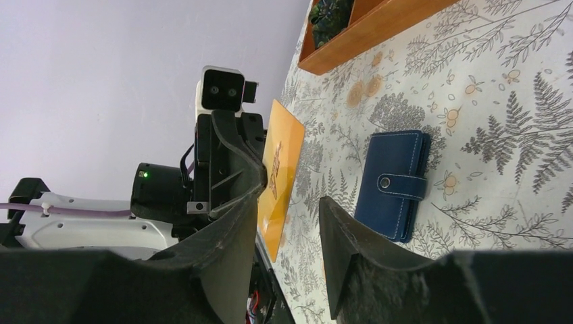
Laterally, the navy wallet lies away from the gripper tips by 94 mm to the right.
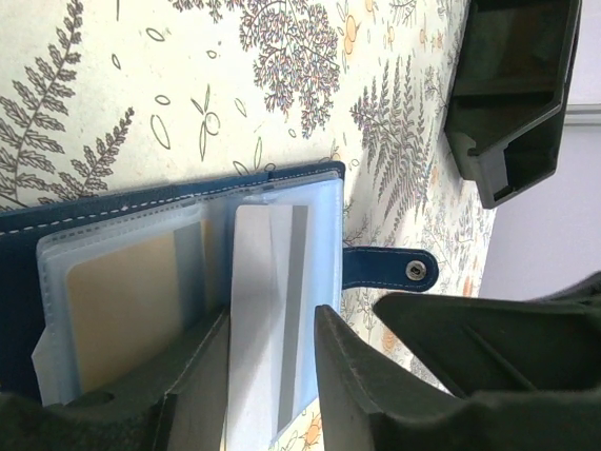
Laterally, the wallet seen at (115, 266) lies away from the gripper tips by 35 mm to the left.
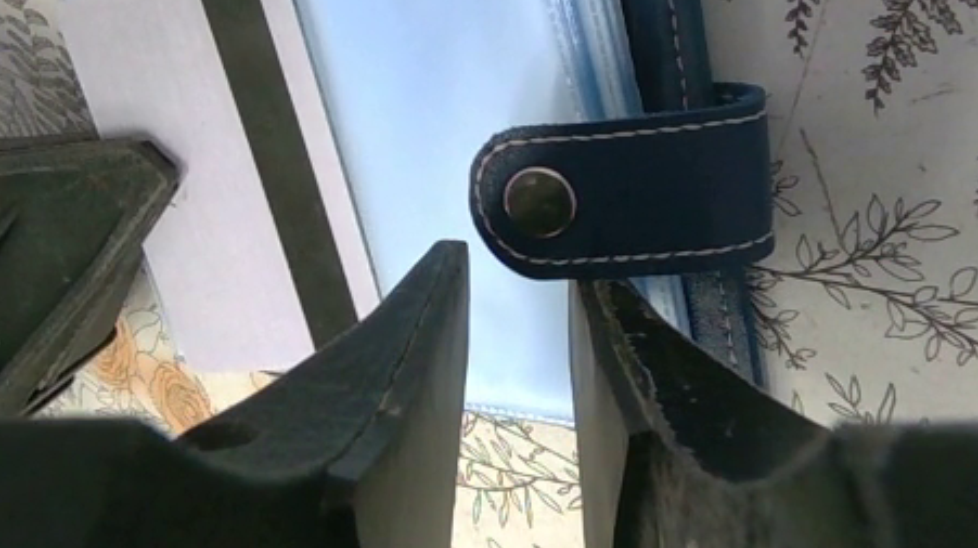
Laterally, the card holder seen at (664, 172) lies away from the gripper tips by 19 mm to the right.
